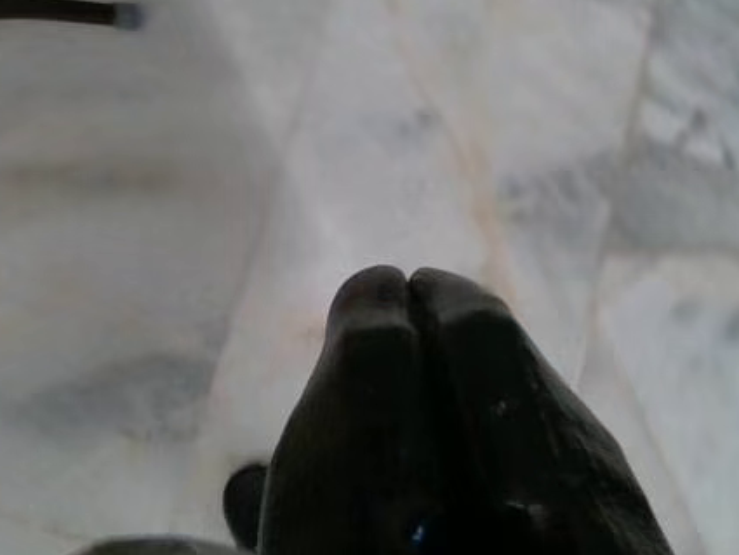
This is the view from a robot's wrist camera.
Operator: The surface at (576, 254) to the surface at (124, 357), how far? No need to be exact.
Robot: Close to 18 inches.
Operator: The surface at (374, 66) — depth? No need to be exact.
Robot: Estimated at 28 inches.
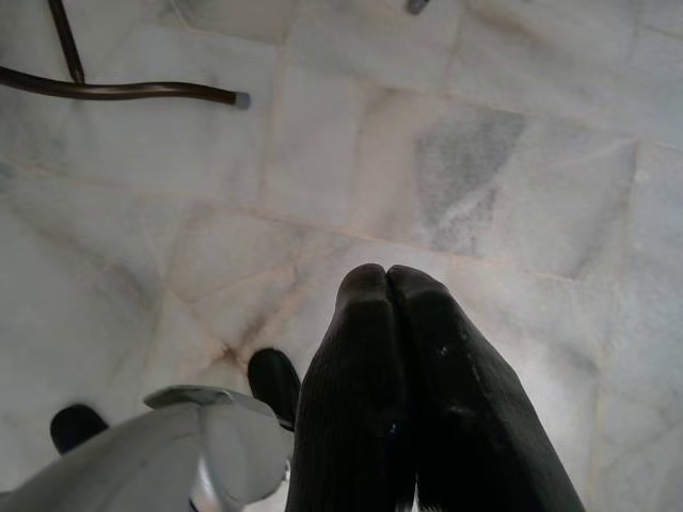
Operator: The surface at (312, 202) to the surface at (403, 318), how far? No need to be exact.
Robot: Close to 25 inches.
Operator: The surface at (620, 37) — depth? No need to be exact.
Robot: Estimated at 29 inches.
